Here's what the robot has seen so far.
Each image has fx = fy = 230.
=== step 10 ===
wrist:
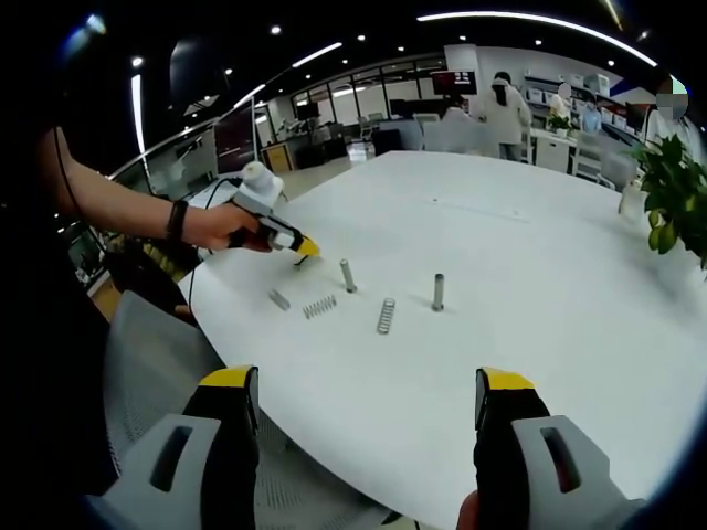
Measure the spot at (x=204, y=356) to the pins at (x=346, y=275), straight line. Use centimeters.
roughly 28.8 cm
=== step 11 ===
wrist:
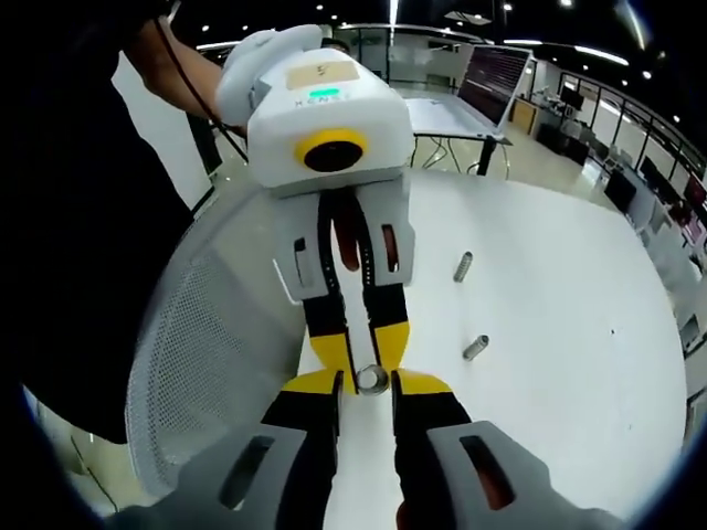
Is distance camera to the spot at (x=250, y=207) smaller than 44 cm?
yes
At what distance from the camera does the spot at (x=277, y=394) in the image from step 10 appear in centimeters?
roughly 24.5 cm
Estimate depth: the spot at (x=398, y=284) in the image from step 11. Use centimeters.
roughly 12.8 cm
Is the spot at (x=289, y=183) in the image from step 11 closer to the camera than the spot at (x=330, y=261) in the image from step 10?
yes
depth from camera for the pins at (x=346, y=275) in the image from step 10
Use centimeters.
roughly 34.6 cm
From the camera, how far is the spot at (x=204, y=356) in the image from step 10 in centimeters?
roughly 31.9 cm
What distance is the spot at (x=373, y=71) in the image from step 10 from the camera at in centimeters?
roughly 429.9 cm
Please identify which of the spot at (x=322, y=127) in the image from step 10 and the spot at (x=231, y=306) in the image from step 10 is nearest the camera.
the spot at (x=231, y=306) in the image from step 10
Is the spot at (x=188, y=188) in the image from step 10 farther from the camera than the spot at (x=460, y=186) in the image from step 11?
yes
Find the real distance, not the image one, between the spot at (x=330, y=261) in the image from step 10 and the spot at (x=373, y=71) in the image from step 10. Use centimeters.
roughly 630.9 cm
